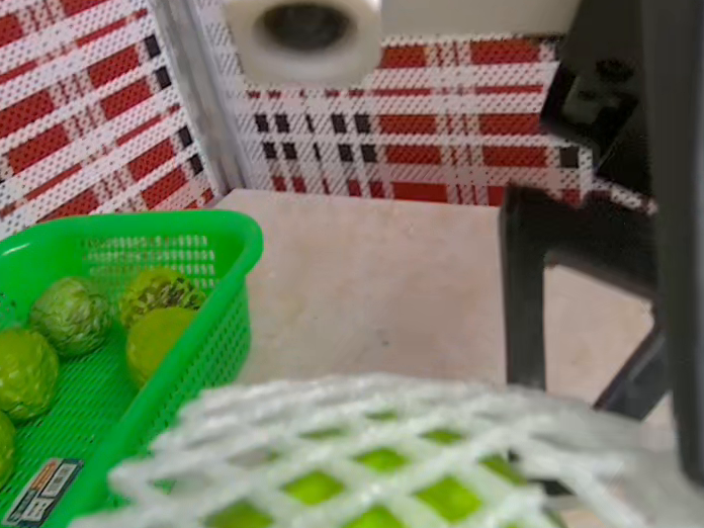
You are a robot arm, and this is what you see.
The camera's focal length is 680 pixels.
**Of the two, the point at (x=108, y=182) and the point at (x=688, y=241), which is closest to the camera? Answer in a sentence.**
Of the point at (x=108, y=182) and the point at (x=688, y=241), nearest the camera position is the point at (x=688, y=241).

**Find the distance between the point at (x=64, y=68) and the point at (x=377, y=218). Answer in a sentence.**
The segment joining the point at (x=64, y=68) and the point at (x=377, y=218) has a length of 34.0 cm.

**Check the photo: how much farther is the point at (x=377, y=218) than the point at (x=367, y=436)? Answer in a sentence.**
Relative to the point at (x=367, y=436), the point at (x=377, y=218) is further back by 62.0 cm.

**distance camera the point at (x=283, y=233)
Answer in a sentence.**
The camera sees the point at (x=283, y=233) at a depth of 71.5 cm.

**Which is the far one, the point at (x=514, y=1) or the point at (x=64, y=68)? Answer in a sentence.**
Comparing the point at (x=514, y=1) with the point at (x=64, y=68), the object at greater depth is the point at (x=64, y=68).

